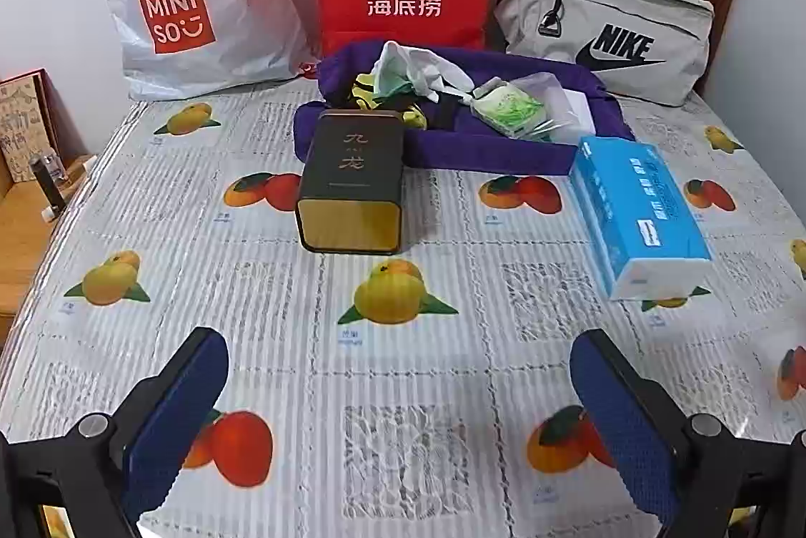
**The blue tissue pack won't move. To reach it, does the grey Nike pouch go up or down in the image?**
down

**Toward which side of the image, left or right, must the blue tissue pack move to be horizontally centred?**
left

**For the dark tin box at pixel column 351, row 189 to end up at the grey Nike pouch, does it shift right or left?**
right

**Based on the photo, is the dark tin box at pixel column 351, row 189 too wide to grip with fingers that open to 2 in? (yes/no)**
yes

